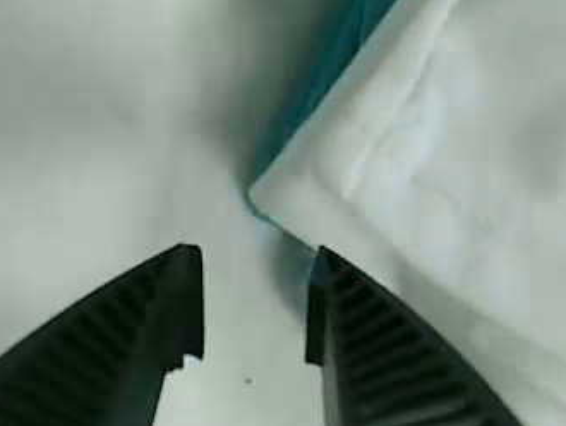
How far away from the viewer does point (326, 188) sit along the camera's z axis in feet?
0.45

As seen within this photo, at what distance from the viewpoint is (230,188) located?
162 millimetres

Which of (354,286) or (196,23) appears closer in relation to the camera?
(354,286)

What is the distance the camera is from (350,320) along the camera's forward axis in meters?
0.11

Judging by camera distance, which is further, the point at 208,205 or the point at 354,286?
the point at 208,205

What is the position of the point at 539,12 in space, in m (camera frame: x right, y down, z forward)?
(0.058, -0.045, 0.175)

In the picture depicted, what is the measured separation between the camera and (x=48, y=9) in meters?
0.14

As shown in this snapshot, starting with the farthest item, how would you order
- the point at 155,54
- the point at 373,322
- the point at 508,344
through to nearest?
the point at 508,344 → the point at 155,54 → the point at 373,322

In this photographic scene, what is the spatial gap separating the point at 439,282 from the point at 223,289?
48 millimetres

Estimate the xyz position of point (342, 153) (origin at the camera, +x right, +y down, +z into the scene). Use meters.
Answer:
(0.010, -0.010, 0.131)

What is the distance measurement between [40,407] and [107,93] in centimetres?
7.4

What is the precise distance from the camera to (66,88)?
0.485ft

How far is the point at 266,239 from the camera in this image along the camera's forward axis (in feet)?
0.55

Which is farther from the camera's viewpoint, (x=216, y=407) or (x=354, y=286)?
(x=216, y=407)

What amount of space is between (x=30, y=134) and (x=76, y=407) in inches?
2.75

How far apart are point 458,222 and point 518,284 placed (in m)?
0.02

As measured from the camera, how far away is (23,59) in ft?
0.47

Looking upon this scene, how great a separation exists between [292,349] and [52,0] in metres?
0.09

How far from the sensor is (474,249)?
6.99 inches

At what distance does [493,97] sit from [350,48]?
0.04 meters

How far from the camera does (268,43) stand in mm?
158

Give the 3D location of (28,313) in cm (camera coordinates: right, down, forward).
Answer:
(-5.1, 2.0, 15.4)

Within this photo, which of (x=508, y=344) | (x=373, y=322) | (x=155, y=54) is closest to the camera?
(x=373, y=322)
